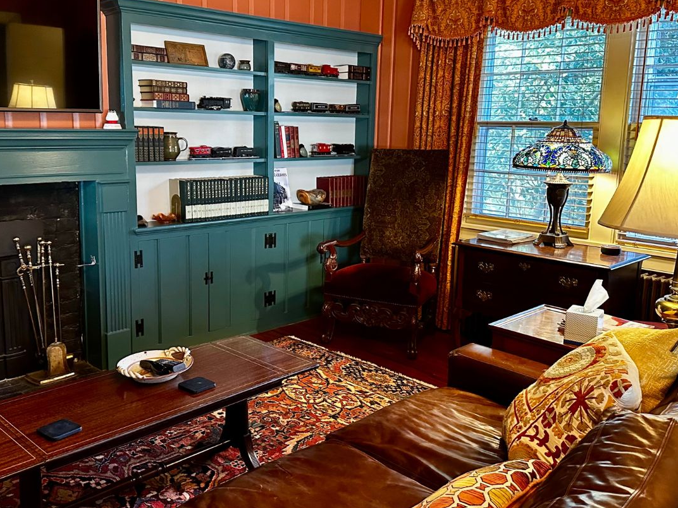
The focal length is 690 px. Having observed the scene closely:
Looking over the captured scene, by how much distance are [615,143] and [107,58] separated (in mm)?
3026

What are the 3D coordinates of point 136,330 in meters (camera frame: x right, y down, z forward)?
(-1.21, 0.46, 4.07)

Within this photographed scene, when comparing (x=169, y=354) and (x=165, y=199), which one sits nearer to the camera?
(x=169, y=354)

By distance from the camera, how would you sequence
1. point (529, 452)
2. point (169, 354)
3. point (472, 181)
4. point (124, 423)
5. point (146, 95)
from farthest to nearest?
point (472, 181), point (146, 95), point (169, 354), point (124, 423), point (529, 452)

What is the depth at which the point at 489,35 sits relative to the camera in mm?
4680

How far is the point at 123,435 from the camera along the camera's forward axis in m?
2.15

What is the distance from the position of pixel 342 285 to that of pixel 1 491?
7.58 ft

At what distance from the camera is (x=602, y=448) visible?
4.14 ft

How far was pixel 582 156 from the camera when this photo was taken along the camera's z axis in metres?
3.75

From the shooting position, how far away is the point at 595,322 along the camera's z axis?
8.79 feet

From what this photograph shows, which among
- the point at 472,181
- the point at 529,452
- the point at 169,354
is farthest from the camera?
the point at 472,181

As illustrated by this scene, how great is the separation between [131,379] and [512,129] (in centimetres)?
315

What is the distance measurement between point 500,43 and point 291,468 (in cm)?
357

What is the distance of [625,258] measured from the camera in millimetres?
3799

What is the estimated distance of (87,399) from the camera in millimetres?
2397

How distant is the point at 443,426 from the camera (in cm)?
227

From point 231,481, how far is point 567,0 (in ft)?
11.4

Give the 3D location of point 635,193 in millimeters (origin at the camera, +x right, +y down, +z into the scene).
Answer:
(904, -186, 2119)

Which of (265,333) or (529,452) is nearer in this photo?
(529,452)

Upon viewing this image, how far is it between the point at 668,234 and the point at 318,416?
1.94 m

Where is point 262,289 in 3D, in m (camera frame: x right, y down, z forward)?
(-0.53, 0.25, 4.72)

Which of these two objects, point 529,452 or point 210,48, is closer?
point 529,452

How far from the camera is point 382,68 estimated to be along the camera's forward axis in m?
5.26
